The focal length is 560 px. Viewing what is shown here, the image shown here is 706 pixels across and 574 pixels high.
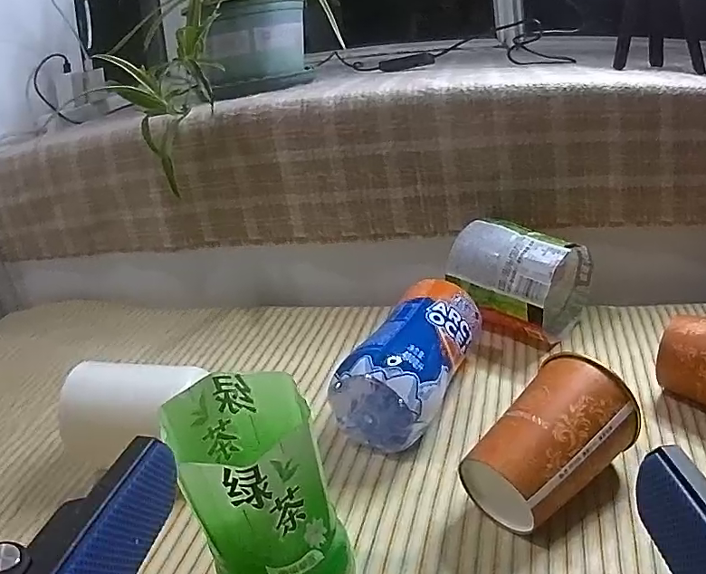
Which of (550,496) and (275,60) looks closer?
(550,496)

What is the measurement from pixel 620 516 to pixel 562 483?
0.053 m

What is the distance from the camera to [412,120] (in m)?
0.458

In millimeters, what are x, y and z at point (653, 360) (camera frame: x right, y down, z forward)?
(230, 58, 382)

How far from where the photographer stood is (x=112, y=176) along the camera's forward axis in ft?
1.776

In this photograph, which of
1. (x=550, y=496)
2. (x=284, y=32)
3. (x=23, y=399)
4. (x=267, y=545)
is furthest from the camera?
(x=284, y=32)

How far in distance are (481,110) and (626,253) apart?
0.189 m

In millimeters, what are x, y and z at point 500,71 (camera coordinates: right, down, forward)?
(139, -207, 494)

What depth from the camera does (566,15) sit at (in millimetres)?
1069

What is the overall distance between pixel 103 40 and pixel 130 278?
61.7cm

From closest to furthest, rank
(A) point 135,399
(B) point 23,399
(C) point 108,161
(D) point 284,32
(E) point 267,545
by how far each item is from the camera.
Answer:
(E) point 267,545
(A) point 135,399
(B) point 23,399
(C) point 108,161
(D) point 284,32

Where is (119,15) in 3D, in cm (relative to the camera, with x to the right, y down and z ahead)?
(-50.5, -56.4, 100.2)

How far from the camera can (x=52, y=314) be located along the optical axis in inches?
23.76

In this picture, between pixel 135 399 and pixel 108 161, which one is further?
pixel 108 161

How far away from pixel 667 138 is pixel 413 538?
38.1 cm

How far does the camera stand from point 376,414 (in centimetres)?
32.7

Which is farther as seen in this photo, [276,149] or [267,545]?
[276,149]

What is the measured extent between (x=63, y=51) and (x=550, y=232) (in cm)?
79.1

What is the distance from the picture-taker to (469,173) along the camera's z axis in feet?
1.536

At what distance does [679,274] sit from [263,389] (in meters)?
0.420

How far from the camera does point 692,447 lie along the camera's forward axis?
0.293m

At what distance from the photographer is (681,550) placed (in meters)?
0.078

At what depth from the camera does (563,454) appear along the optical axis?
0.826 feet
